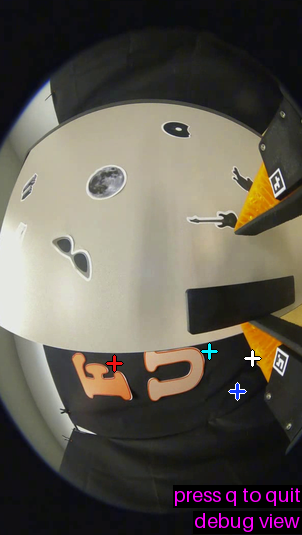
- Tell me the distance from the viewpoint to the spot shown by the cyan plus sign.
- 0.517m
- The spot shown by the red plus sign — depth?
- 0.539m
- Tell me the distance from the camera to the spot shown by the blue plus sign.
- 0.508m
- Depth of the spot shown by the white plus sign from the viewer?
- 0.511m
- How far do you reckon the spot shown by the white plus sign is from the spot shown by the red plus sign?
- 0.656m
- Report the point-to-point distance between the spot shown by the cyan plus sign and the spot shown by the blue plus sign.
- 0.340m
